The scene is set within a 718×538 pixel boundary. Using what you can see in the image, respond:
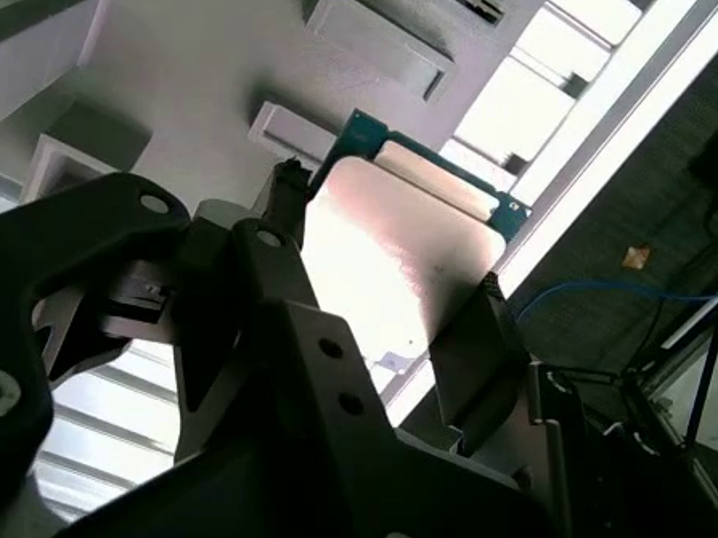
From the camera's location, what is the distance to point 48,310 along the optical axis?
3.42 inches

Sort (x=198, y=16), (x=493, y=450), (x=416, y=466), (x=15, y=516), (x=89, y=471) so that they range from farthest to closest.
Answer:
(x=89, y=471) > (x=198, y=16) > (x=493, y=450) > (x=416, y=466) > (x=15, y=516)

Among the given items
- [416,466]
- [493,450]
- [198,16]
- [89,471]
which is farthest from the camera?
[89,471]

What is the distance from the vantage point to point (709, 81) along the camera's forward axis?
111.0 centimetres

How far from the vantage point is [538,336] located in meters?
1.36

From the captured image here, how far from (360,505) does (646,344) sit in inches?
56.53

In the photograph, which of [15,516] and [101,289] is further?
[101,289]

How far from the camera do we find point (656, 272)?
129.0cm

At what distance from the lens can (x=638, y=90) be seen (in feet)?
0.88

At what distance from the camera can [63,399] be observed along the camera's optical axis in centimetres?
35.2

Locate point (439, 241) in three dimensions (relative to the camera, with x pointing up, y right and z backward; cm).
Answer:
(0.6, 1.8, -14.6)

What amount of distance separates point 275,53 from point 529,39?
0.328 ft

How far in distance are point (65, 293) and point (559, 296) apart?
51.51 inches

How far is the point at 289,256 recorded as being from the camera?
0.11 metres

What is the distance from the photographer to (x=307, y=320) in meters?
0.09

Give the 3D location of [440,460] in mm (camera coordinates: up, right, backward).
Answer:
(-27, 12, -90)

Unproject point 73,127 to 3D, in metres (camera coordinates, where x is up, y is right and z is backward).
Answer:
(0.054, -0.108, -0.237)

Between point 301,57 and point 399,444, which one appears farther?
point 301,57

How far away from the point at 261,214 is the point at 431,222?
0.04 meters

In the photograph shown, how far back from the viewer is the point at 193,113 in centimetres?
25.7

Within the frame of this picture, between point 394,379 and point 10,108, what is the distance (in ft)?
0.75

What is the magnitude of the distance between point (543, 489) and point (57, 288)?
7.4 cm

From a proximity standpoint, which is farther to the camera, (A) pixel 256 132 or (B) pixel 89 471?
(B) pixel 89 471
